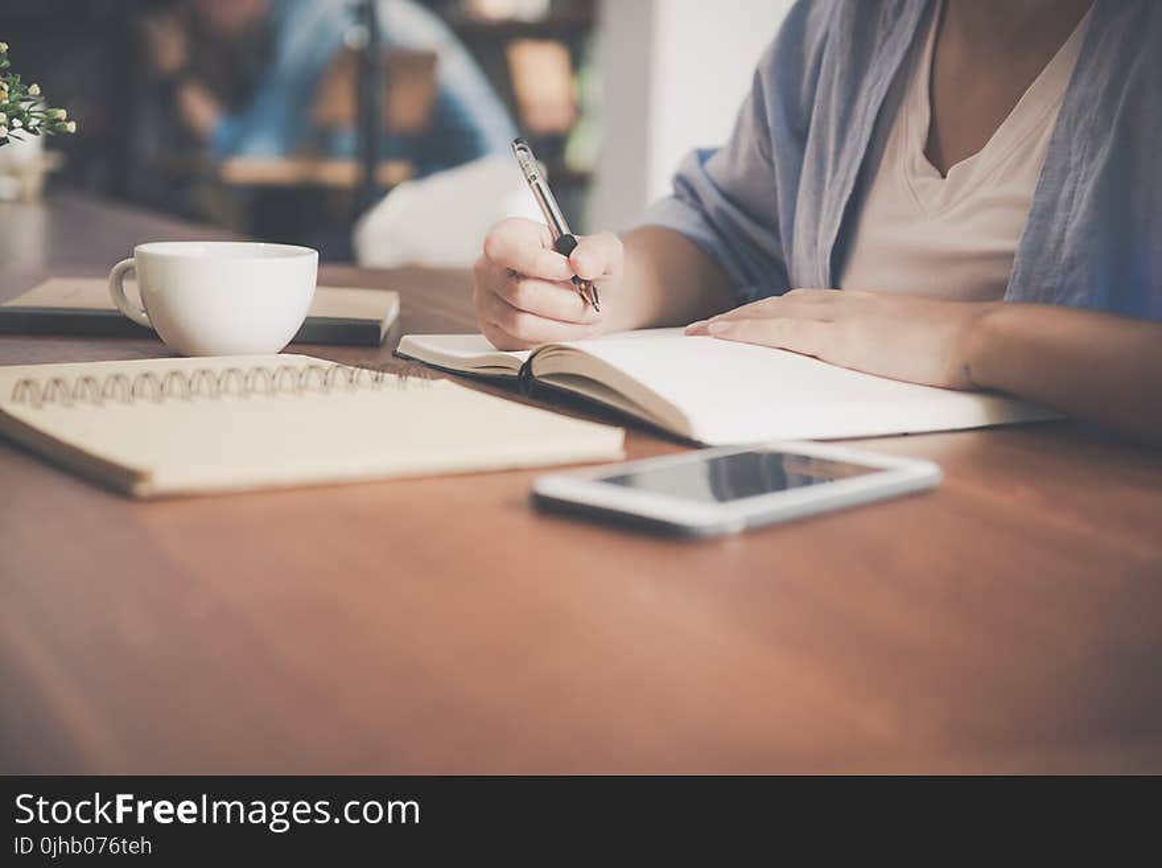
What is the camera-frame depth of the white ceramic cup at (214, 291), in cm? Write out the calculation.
Edges: (109, 293), (315, 293)
Real size parallel to the image plane: about 13.2 cm
Apparent size = 315 - 109 = 206 px
Focal length: about 1220 px
Depth = focal length * real size / apparent size = 1220 * 13.2 / 206 = 78.2 cm
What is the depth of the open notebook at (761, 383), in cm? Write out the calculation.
Edges: (398, 346), (1045, 416)
Real size parallel to the image plane: about 36.7 cm
Apparent size = sqrt((1045 - 398)^2 + (416 - 346)^2) = 651 px
Depth = focal length * real size / apparent size = 1220 * 36.7 / 651 = 68.8 cm
